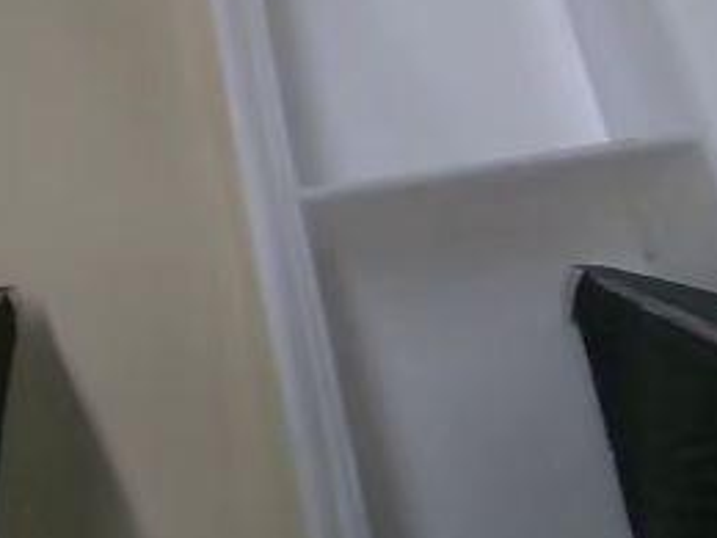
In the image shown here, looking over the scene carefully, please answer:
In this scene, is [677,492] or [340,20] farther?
[340,20]

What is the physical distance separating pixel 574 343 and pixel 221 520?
36 millimetres

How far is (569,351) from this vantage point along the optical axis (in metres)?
0.105

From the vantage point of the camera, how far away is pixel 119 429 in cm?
9.8

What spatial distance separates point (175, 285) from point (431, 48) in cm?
3.8

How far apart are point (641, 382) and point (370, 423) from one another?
0.076 ft

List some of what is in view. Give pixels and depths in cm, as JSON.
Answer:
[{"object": "bare white tray", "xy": [428, 12], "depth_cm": 11.8}]

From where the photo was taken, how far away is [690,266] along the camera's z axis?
4.38 inches

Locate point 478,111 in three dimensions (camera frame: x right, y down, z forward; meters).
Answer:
(0.012, -0.016, 0.115)

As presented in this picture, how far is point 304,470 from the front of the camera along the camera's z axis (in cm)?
9.8

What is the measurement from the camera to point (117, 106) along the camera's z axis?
10.6 centimetres

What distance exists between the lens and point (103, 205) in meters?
0.103

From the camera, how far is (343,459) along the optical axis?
98 mm

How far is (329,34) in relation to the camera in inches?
4.49

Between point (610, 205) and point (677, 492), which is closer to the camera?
point (677, 492)

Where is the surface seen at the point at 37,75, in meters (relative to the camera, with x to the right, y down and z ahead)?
(-0.032, -0.019, 0.105)

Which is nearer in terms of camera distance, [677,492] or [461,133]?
[677,492]

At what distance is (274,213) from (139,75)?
0.065 feet
